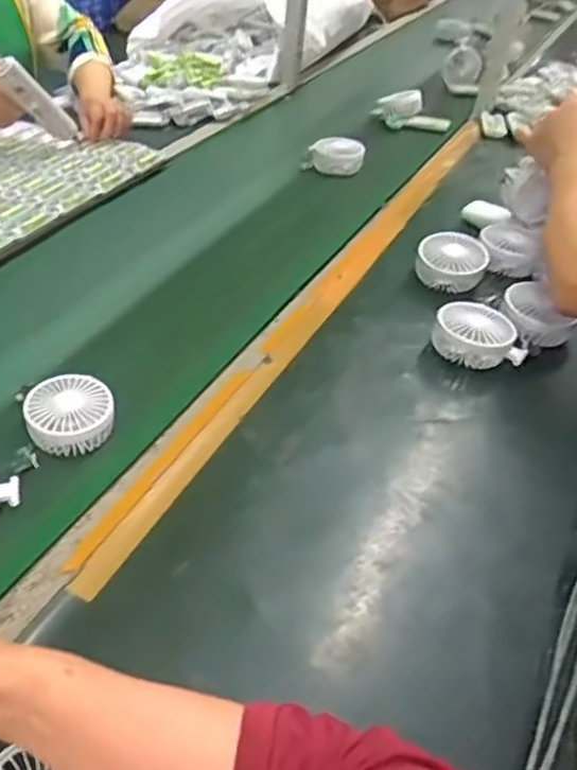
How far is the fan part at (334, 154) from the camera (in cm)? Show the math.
Edge pixels: (306, 157), (365, 157)
True size ≈ 10.5 cm
Apparent size = 365 − 306 = 59 px
Focal length ≈ 660 px
Depth = focal length × true size / apparent size = 660 × 10.5 / 59 = 117.5 cm
